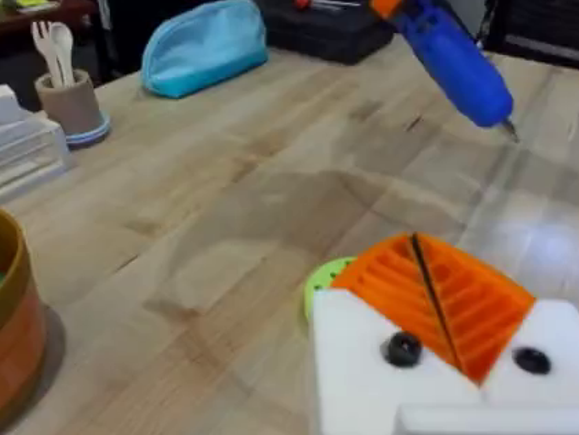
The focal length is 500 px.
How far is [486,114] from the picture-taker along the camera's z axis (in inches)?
17.25

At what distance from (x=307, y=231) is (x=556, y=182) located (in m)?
0.288

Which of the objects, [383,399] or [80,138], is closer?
[383,399]

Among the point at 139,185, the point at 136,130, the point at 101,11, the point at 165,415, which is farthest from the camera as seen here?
the point at 101,11

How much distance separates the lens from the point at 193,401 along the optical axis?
320 mm

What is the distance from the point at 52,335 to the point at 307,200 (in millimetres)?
260

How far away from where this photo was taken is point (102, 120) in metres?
0.602

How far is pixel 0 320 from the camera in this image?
265mm

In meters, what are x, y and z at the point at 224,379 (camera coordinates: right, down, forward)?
(-0.044, 0.109, 0.334)

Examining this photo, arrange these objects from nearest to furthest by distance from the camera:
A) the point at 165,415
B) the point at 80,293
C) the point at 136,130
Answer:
1. the point at 165,415
2. the point at 80,293
3. the point at 136,130

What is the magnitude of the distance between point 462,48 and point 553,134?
0.283 meters

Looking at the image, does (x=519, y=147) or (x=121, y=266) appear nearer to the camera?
(x=121, y=266)

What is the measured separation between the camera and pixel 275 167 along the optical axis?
55.6cm

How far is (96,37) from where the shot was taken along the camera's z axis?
263.9 cm

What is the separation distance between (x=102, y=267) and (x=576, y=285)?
0.396 meters

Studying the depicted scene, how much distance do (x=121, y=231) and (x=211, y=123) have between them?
0.749ft

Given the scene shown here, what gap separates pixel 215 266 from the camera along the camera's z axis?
0.423 meters

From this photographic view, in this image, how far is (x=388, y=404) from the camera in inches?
3.97

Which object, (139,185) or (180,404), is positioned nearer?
(180,404)

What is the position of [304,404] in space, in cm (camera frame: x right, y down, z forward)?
(1.0, 12.0, 32.0)

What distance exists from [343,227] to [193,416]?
0.225 m

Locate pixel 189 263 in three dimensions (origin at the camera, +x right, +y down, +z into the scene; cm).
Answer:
(-8.6, 3.9, 42.6)

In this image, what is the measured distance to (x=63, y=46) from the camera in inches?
22.48
